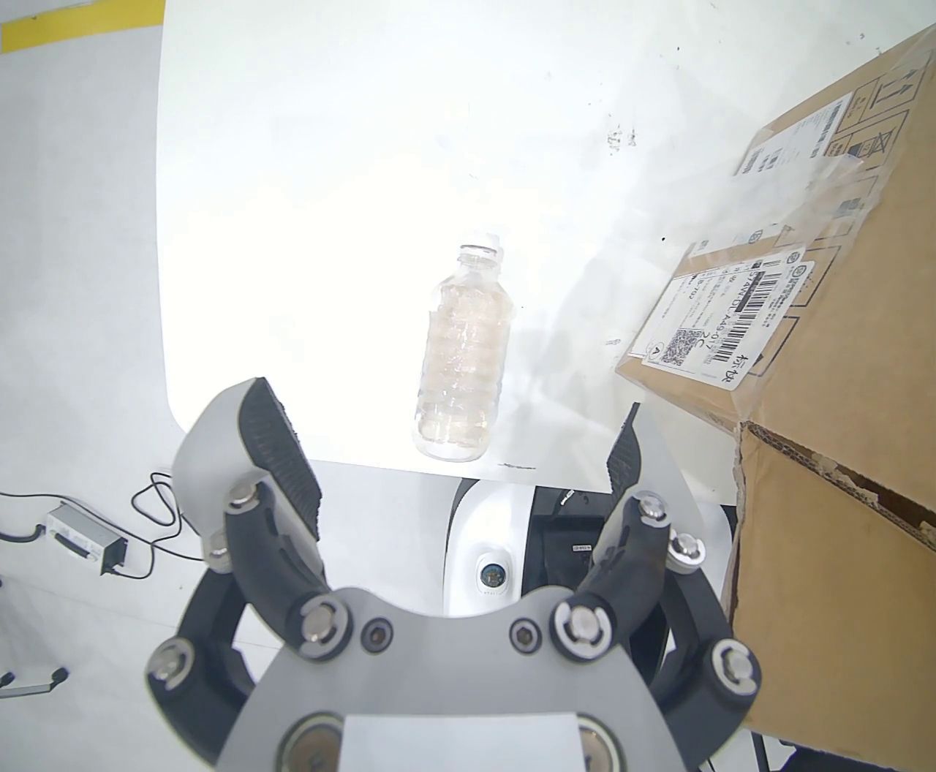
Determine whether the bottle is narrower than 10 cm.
yes
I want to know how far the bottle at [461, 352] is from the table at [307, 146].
22.5 cm
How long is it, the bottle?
20.2 cm
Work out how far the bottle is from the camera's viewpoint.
27.1 cm
